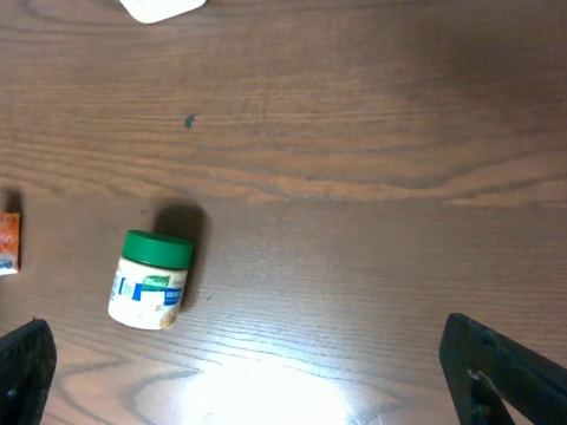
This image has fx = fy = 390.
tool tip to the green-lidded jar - 10.5 in
